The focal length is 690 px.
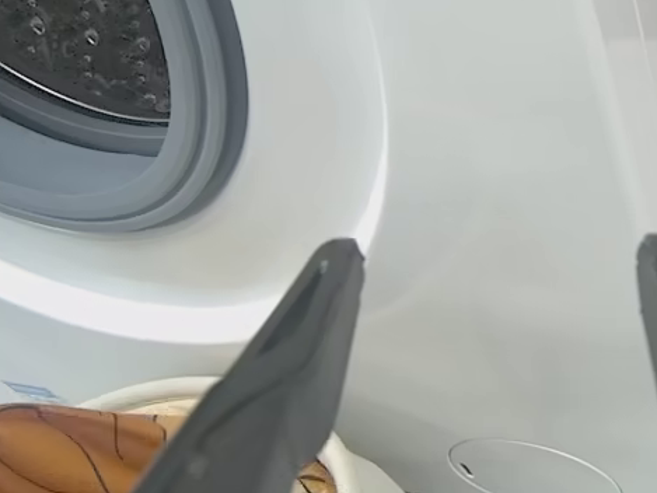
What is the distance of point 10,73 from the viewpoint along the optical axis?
50.0 centimetres

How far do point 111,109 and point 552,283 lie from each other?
12.58 inches

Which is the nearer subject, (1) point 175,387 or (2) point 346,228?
(2) point 346,228

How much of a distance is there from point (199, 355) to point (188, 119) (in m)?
0.20

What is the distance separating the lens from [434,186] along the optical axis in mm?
262

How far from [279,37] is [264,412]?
209 mm

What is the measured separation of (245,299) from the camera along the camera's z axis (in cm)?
44.1

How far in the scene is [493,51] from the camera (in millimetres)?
201

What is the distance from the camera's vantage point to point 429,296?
32.1 centimetres

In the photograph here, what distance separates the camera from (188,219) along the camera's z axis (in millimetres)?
408

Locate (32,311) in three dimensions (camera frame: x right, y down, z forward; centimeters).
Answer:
(-19.6, 4.2, 53.8)

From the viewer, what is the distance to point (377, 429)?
1.529ft

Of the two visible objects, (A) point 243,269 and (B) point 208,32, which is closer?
(B) point 208,32

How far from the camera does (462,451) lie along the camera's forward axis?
446 mm

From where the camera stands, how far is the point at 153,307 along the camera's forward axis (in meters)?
0.50

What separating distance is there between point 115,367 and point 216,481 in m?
0.51

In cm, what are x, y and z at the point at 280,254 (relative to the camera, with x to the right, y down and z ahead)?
(-2.4, 0.4, 39.4)

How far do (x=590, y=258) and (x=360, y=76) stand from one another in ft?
0.37

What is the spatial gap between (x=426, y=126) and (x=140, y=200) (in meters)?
0.22

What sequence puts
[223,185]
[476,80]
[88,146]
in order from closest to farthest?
[476,80]
[223,185]
[88,146]

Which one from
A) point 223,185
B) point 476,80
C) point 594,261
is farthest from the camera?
point 223,185

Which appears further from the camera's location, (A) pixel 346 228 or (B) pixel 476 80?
(A) pixel 346 228

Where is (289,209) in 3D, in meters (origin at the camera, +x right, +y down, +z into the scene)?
(-0.018, -0.019, 0.356)
